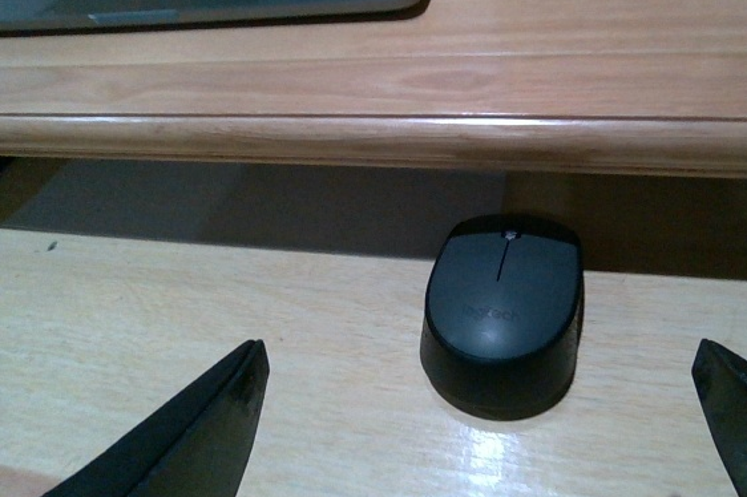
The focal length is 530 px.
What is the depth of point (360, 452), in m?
0.194
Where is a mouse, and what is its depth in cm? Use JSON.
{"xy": [503, 310], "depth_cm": 19.1}
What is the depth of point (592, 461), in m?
0.180
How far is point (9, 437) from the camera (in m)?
0.221
